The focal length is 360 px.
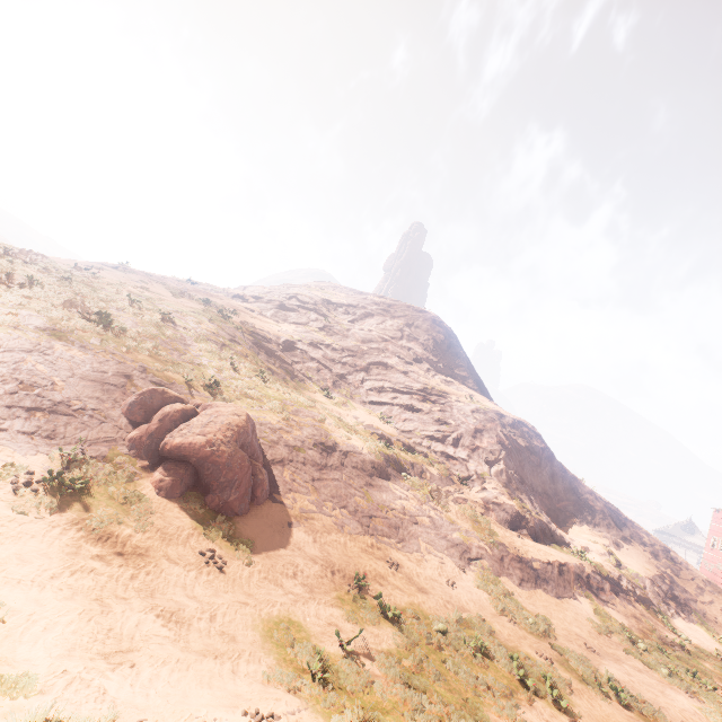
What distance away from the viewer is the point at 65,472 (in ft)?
32.1

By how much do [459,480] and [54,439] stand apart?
20651mm

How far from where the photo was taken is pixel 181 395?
45.2 ft

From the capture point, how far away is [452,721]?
6.89 metres

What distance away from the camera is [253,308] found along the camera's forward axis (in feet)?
117

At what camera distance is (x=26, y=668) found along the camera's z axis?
5113 millimetres

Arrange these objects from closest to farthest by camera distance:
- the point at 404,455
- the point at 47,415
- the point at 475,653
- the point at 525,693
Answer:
the point at 525,693 → the point at 475,653 → the point at 47,415 → the point at 404,455

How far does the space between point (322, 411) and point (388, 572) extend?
9562mm

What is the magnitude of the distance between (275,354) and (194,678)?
2267cm

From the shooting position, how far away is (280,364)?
26.7m

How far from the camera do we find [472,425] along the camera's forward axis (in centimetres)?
2936

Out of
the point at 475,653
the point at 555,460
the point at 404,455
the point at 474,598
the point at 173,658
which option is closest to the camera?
the point at 173,658

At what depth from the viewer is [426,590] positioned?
12922mm

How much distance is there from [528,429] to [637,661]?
21.9 meters

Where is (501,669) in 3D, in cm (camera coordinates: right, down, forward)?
(388, 851, 996)

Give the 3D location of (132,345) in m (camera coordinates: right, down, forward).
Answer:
(-10.00, -0.67, 15.80)

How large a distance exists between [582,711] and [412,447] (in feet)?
51.8

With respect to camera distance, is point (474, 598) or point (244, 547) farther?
point (474, 598)

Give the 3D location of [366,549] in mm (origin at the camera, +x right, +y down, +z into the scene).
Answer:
(190, 7058, 13484)

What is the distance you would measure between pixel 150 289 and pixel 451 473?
25.0 metres

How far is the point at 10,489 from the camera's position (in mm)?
8555

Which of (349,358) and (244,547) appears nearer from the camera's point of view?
(244,547)
